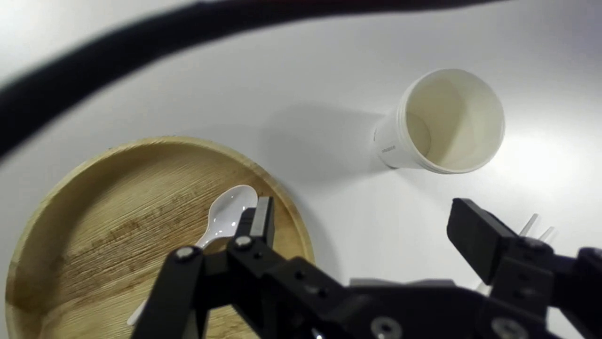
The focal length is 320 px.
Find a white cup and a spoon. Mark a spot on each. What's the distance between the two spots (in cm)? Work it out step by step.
White cup: pixel (439, 134), depth: about 31.8 cm
Spoon: pixel (237, 199), depth: about 29.7 cm
Difference across the image: about 20.6 cm
Depth difference = 31.8 - 29.7 = 2.1 cm
Distance = sqrt(difference across the image^2 + depth difference^2) = sqrt(20.6^2 + 2.1^2) = 20.7 cm
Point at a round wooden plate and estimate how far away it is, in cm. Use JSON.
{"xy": [122, 212], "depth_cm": 29.9}
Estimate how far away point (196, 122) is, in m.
0.315
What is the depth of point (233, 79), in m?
0.322
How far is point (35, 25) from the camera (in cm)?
31.0
